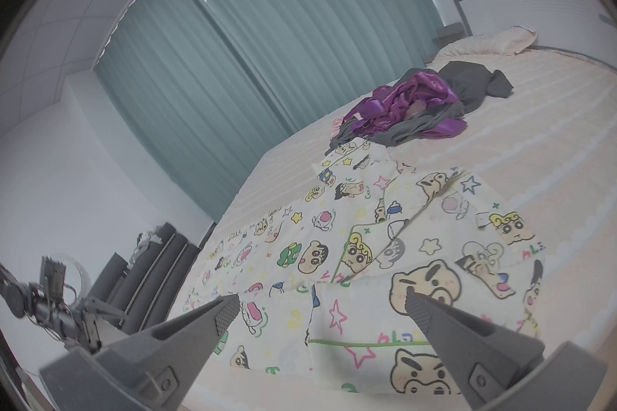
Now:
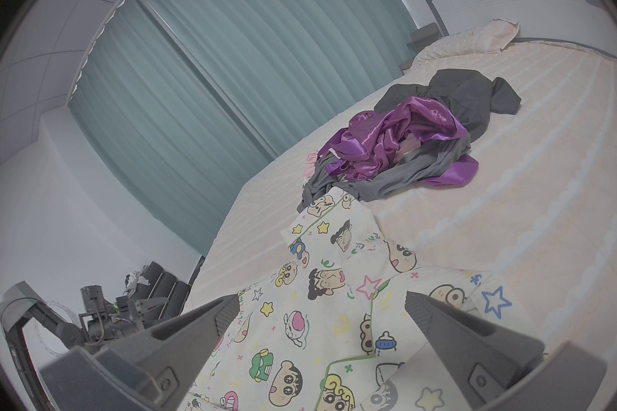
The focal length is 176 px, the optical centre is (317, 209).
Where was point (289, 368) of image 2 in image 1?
[317, 245]
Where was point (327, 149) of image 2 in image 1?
[352, 115]
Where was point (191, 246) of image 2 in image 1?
[204, 212]
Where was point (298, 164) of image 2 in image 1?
[322, 132]
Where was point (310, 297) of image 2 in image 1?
[337, 198]
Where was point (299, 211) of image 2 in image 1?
[327, 154]
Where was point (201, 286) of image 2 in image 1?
[224, 226]
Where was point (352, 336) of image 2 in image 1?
[368, 218]
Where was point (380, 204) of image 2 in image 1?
[391, 149]
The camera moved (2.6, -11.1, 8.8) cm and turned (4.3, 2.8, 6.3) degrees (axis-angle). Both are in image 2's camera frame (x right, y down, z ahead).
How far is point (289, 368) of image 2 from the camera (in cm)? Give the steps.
In image 1: (317, 245)
Lens distortion: too large to triangulate
Depth ≈ 16.0 cm
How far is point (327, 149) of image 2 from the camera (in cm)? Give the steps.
In image 1: (352, 115)
Lens distortion: too large to triangulate
Depth ≈ 45.2 cm
